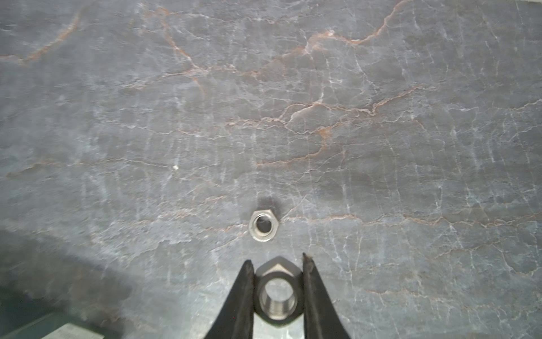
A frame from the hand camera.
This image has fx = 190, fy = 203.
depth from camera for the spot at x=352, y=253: 16.0 cm
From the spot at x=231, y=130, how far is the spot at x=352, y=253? 14.7 cm
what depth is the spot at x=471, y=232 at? 15.5 cm
